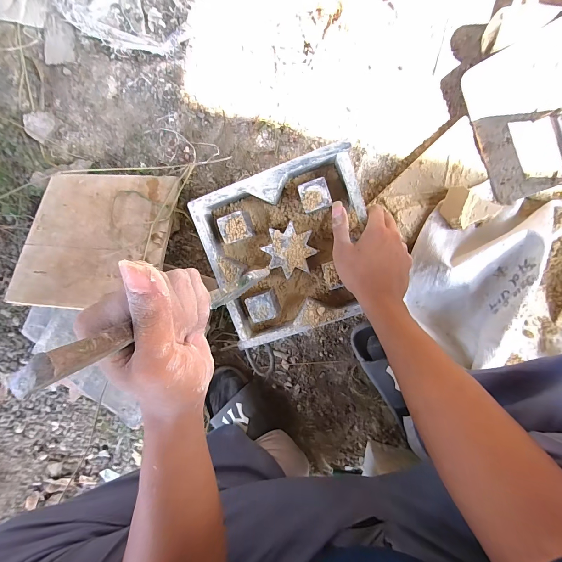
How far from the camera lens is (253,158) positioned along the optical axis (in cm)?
52.5

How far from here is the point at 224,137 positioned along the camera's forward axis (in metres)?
0.53

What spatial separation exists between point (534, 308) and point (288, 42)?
0.61 metres

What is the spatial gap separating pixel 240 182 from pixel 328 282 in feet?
0.59

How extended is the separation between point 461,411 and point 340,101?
48.2 cm

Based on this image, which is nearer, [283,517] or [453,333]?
[283,517]

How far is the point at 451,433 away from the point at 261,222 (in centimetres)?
34.4

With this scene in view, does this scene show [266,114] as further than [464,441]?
Yes

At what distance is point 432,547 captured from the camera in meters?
0.31

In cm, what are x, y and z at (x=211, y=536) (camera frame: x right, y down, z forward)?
(-5.7, 20.9, 24.3)

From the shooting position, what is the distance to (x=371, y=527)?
35.1 centimetres

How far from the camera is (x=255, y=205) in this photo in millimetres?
449

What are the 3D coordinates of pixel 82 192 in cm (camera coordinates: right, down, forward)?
(-35.8, -16.0, 53.5)

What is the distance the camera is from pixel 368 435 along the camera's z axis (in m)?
0.56

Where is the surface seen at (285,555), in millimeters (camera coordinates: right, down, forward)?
(5, 305, 329)

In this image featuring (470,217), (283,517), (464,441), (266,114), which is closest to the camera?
(464,441)

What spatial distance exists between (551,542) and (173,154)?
2.133ft

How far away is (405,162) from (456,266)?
192 mm

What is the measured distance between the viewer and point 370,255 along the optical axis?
1.195ft

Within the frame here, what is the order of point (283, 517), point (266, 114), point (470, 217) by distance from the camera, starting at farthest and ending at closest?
1. point (266, 114)
2. point (470, 217)
3. point (283, 517)

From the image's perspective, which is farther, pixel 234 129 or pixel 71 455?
pixel 71 455

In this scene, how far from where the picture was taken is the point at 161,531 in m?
0.21

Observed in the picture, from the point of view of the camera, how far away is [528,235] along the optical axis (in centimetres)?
42.4
